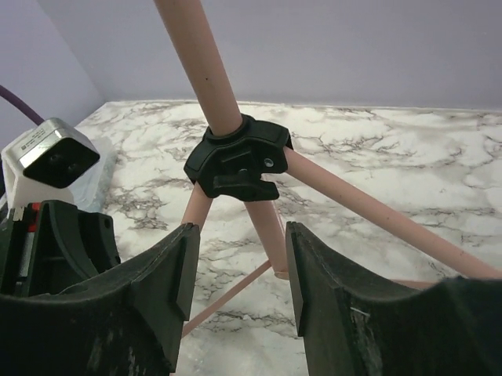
[request] How much does the wrist need to advance for the fingertips to be even with the black plastic hub at (227, 164)?
(A) 7.1 cm
(B) 3.8 cm
(C) 1.1 cm
(D) 2.0 cm
[reply] B
